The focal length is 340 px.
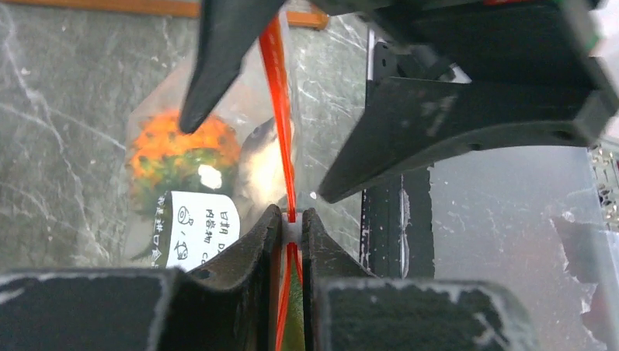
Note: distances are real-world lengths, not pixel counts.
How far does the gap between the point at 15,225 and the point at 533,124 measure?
1.498ft

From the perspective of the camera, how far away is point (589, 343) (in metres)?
0.523

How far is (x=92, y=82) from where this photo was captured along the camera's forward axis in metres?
0.419

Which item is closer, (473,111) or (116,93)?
(473,111)

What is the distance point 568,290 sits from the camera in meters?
0.544

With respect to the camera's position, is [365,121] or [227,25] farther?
[365,121]

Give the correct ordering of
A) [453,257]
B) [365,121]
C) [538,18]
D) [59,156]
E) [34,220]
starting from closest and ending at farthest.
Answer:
[538,18] → [365,121] → [34,220] → [59,156] → [453,257]

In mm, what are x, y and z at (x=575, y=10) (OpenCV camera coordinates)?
(69, -43, 86)

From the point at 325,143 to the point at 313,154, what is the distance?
0.091 feet

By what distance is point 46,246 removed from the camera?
0.350 m

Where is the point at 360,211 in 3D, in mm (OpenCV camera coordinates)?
(73, 51, 477)

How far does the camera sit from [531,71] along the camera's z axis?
112 millimetres

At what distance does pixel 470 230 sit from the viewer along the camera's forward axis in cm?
52.2

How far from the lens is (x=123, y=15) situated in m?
0.462

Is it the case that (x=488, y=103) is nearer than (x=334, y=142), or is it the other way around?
(x=488, y=103)

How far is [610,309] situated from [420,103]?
0.663m

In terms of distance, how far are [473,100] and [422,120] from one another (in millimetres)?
22

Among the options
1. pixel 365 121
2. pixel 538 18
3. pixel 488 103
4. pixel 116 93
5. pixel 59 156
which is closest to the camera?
pixel 538 18

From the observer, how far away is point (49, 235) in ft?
1.161

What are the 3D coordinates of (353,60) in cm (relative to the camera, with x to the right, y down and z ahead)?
(7.5, -19.4, 56.6)

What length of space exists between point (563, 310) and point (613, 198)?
269 mm

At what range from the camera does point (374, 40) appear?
0.596m

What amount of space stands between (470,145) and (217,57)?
104 mm
